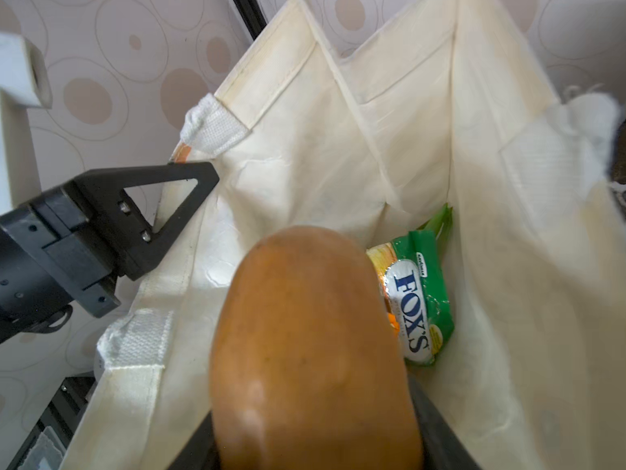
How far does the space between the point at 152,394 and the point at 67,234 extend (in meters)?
0.09

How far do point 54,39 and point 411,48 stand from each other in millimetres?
463

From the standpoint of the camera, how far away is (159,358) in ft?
0.53

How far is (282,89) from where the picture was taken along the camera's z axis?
180 mm

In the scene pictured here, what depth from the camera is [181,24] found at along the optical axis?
1.584 ft

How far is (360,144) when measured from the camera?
0.744ft

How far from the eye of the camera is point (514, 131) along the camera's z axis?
0.10 meters

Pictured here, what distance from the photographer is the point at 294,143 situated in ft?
0.68

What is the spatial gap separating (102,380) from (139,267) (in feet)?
0.20

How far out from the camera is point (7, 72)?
14.4 centimetres

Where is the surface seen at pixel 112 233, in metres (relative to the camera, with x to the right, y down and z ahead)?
(-0.123, -0.001, 0.174)

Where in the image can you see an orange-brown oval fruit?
[311,339]

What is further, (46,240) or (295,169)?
(295,169)

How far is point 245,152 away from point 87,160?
0.38 meters

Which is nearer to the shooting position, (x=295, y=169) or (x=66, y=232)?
(x=66, y=232)

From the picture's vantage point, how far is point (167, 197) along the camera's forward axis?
20.4 cm

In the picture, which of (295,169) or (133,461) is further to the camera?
(295,169)

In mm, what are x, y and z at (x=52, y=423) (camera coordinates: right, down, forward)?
(-443, 301, 486)
